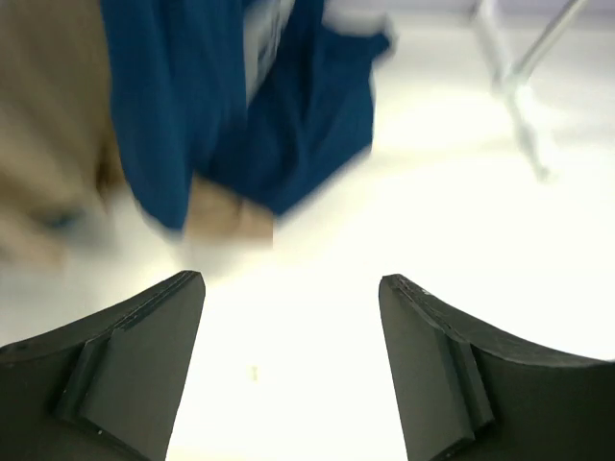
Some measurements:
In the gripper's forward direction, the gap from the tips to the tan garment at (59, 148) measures 21.9 cm.
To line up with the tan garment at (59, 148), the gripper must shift left.
